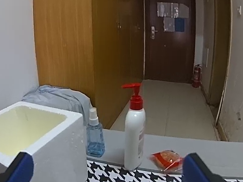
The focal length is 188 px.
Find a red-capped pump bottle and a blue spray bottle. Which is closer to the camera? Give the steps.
Red-capped pump bottle: at (134, 134), depth ≈ 38.1 cm
Blue spray bottle: at (95, 137), depth ≈ 45.9 cm
Compare the depths: 38.1 < 45.9
Closer to the camera: red-capped pump bottle
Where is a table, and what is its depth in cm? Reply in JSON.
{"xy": [229, 156], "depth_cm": 42.0}
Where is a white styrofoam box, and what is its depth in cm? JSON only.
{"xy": [46, 168], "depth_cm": 25.3}
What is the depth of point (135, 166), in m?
0.413
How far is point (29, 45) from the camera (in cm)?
152.6
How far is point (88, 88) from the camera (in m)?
1.572
